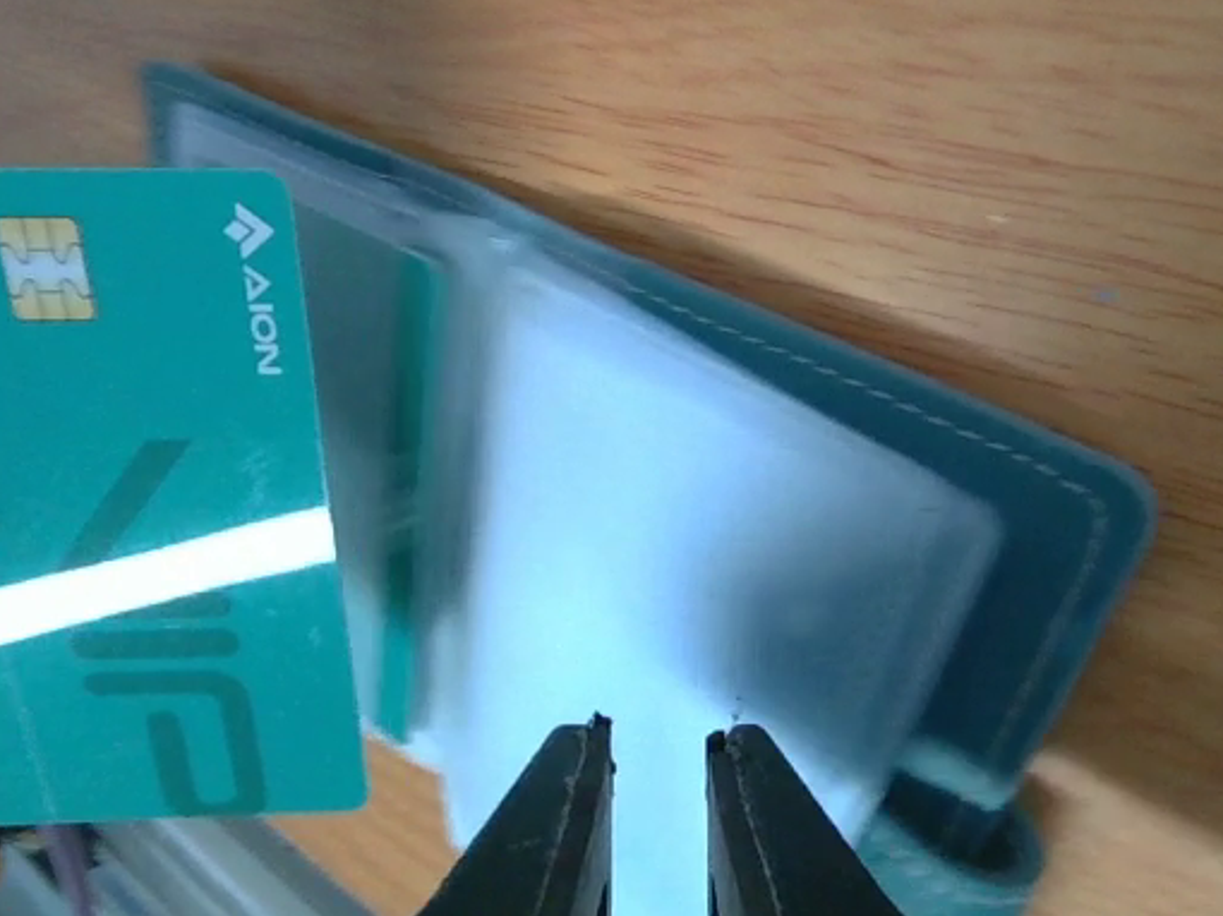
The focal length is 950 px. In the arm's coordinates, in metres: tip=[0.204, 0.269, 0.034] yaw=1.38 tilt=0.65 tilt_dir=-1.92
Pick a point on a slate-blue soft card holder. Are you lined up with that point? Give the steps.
Slate-blue soft card holder: at (950, 842)
Going straight down, the gripper lands at: (728, 712)
Error right in the image: about 0.025 m
Error up in the image: about -0.007 m
Image right, in the arm's axes = (cos(yaw), sin(yaw)) = (cos(1.38), sin(1.38)) = (0.190, 0.982)
Image up, in the arm's axes = (-sin(yaw), cos(yaw)) = (-0.982, 0.190)
Move = error right * image right + error up * image up = 0.025 * (0.190, 0.982) + (-0.007) * (-0.982, 0.190) = (0.012, 0.023) m
Target = tip + move = (0.204, 0.269) + (0.012, 0.023) = (0.216, 0.292) m
Length of the move = sqrt(0.012^2 + 0.023^2) = 0.026 m
Lined up (within 0.02 m)? 0.026 >= 0.02, so no
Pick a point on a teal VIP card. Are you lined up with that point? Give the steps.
Teal VIP card: at (123, 648)
Going straight down, the gripper lands at: (728, 712)
Error right in the image: about -0.065 m
Error up in the image: about 0.001 m
Image right, in the arm's axes = (cos(yaw), sin(yaw)) = (cos(1.38), sin(1.38)) = (0.190, 0.982)
Image up, in the arm's axes = (-sin(yaw), cos(yaw)) = (-0.982, 0.190)
Move = error right * image right + error up * image up = -0.065 * (0.190, 0.982) + 0.001 * (-0.982, 0.190) = (-0.013, -0.064) m
Target = tip + move = (0.204, 0.269) + (-0.013, -0.064) = (0.191, 0.205) m
Length of the move = sqrt((-0.013)^2 + (-0.064)^2) = 0.065 m
Lined up (within 0.02 m)? 0.065 >= 0.02, so no
